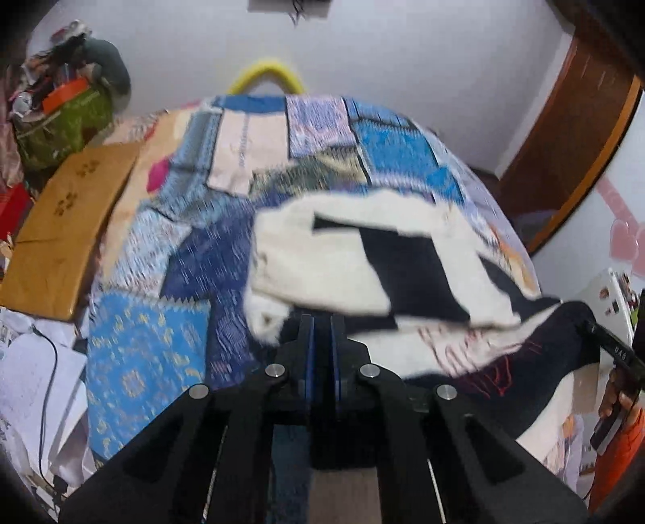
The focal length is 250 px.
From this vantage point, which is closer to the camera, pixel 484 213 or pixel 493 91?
pixel 484 213

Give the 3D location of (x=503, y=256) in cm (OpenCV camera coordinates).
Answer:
(40.3, -0.8, 44.7)

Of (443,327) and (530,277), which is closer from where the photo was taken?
(443,327)

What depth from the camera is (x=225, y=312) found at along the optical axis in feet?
0.757

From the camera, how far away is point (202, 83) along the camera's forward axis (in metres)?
1.006

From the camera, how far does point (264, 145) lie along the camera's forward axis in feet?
1.666

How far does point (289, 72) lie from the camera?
1078 millimetres

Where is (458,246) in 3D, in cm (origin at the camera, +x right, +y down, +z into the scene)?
(19.2, -2.0, 31.4)

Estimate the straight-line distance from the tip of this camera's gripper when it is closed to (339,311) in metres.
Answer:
0.094

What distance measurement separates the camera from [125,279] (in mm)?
232

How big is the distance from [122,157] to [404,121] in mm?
818

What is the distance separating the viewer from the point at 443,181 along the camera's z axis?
53.9 centimetres

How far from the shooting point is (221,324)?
0.224 metres

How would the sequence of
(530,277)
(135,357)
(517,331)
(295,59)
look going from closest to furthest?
(135,357) < (517,331) < (530,277) < (295,59)

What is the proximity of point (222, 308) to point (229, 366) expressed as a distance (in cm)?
6.2

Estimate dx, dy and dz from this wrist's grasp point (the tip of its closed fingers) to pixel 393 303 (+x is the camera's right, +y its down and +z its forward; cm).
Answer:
(6.8, 0.6, 9.9)

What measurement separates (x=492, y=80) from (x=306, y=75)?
138.1 centimetres

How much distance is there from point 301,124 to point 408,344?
55.0 cm

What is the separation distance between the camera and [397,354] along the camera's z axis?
0.199 m

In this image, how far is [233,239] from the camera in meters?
0.299

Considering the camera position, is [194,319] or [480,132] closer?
[194,319]

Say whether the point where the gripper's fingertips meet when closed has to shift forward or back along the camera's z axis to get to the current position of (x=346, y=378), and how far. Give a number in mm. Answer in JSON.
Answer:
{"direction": "back", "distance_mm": 56}

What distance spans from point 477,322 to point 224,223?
34.4cm

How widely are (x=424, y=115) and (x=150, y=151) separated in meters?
1.680

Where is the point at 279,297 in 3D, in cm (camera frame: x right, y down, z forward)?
(-3.9, 3.4, 22.3)

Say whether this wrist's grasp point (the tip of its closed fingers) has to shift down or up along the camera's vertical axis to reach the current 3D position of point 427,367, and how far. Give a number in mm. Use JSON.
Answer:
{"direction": "down", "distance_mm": 58}

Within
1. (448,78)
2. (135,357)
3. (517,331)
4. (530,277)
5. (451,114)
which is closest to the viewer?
(135,357)
